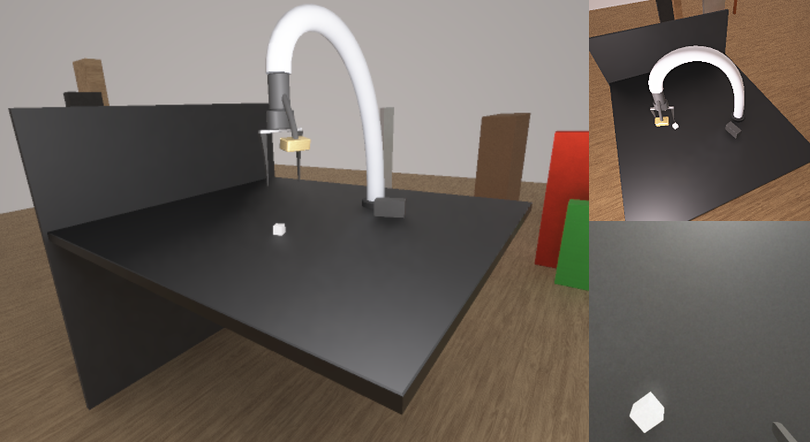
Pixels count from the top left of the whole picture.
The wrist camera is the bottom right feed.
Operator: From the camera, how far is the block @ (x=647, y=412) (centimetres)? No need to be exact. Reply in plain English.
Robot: From the lens, the block @ (x=647, y=412) is about 22 centimetres away.
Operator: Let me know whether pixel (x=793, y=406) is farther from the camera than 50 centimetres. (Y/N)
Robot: N
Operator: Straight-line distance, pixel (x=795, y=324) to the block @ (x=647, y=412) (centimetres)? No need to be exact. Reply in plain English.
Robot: The straight-line distance between pixel (x=795, y=324) and the block @ (x=647, y=412) is 18 centimetres.
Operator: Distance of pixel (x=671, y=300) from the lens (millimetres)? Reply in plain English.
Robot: Pixel (x=671, y=300) sits 225 millimetres from the camera.
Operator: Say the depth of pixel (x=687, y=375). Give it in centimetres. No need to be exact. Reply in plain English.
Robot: The distance from the camera to pixel (x=687, y=375) is 24 centimetres.
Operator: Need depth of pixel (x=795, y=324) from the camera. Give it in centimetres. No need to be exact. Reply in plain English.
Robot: In camera coordinates, pixel (x=795, y=324) has a depth of 25 centimetres.
